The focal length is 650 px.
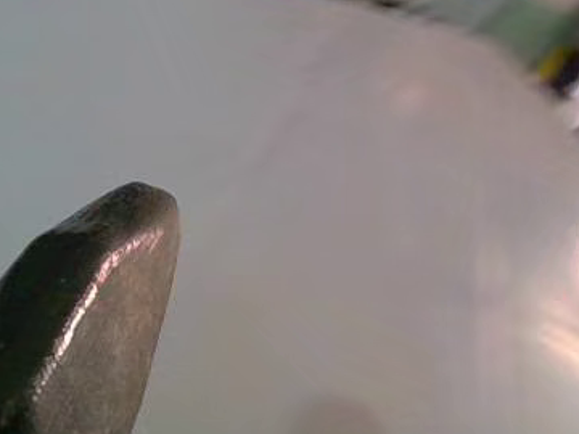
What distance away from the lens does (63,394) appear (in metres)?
0.066

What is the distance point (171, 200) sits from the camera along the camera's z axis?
0.336 ft

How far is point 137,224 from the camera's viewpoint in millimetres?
85

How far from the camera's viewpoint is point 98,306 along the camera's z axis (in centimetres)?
7.2

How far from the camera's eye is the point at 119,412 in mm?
81

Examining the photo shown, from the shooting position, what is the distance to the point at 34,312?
6.7 cm

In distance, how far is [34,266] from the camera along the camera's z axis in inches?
2.87

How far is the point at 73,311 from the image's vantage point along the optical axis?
0.068m

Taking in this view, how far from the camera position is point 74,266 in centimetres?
7.3
